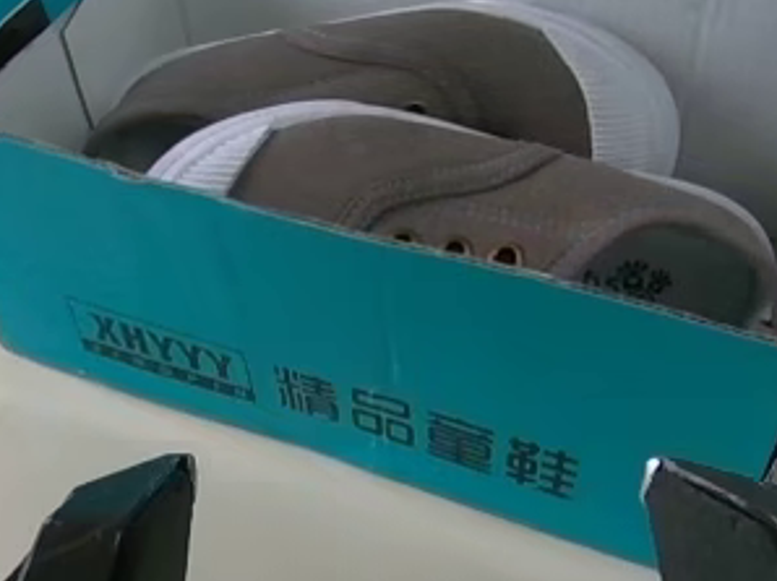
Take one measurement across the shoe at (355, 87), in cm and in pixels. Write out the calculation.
Actual span ≈ 14.5 cm
Endpoints: (131, 86), (669, 89)
Span in pixels = sqrt((669 - 131)^2 + (89 - 86)^2) = 538 px
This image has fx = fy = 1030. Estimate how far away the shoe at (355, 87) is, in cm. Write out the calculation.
Distance from the camera = focal length * actual span / span in pixels = 1030 * 14.5 / 538 = 27.8 cm
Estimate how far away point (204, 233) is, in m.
0.22
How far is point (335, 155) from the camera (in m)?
0.25
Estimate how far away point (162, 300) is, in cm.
24.8
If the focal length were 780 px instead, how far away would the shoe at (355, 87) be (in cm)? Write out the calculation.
Distance from the camera = focal length * actual span / span in pixels = 780 * 14.5 / 538 = 21.0 cm
